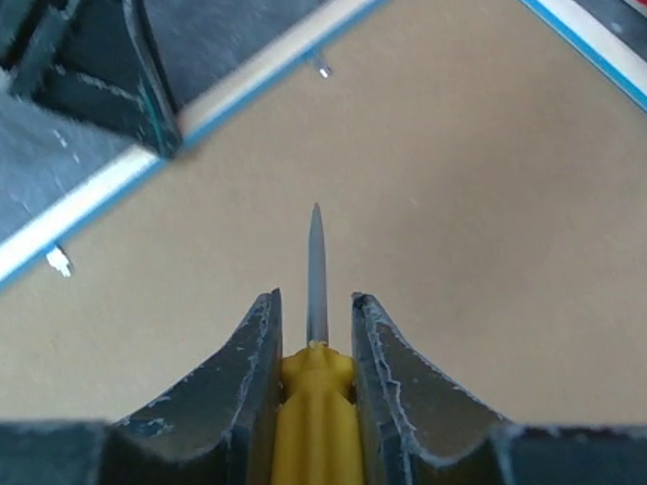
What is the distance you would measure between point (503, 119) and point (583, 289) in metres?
0.099

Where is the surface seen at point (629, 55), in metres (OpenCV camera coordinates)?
(0.164, -0.100, 0.340)

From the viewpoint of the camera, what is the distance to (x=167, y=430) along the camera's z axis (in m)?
0.073

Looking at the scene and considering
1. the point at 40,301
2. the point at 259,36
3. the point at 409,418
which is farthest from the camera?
the point at 259,36

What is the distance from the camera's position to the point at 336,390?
0.111 m

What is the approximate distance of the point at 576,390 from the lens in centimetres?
30.3

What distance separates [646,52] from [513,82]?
8.0 cm

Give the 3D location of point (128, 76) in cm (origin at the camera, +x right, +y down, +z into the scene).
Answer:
(-9.4, -8.0, 31.0)

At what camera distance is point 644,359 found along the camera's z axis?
0.308m

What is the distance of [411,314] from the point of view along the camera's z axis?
1.049ft

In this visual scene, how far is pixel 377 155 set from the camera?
34.7cm

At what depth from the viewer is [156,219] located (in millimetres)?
347

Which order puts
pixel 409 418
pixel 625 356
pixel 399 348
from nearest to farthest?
pixel 409 418, pixel 399 348, pixel 625 356

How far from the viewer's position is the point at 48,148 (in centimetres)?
37.5

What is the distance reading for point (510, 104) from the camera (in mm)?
348

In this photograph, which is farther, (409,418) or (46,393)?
(46,393)

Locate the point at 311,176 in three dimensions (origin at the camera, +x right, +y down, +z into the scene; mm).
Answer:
(-6, -36, 347)

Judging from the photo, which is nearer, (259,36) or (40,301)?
(40,301)

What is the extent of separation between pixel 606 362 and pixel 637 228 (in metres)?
0.071

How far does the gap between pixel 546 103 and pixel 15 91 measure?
26.7cm

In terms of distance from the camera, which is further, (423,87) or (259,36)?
(259,36)

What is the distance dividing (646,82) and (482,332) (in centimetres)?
15.9

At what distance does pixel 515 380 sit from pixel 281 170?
0.527 feet
